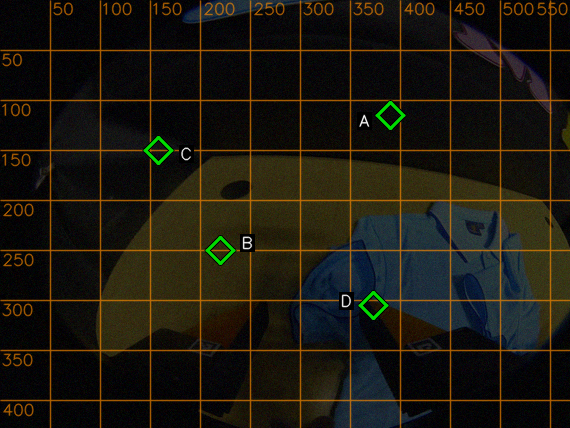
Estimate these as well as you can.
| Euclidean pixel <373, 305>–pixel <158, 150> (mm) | 480 |
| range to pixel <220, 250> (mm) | 209 |
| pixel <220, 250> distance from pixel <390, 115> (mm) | 325 |
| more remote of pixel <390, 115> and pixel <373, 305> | pixel <390, 115> |
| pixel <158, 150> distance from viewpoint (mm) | 336 |
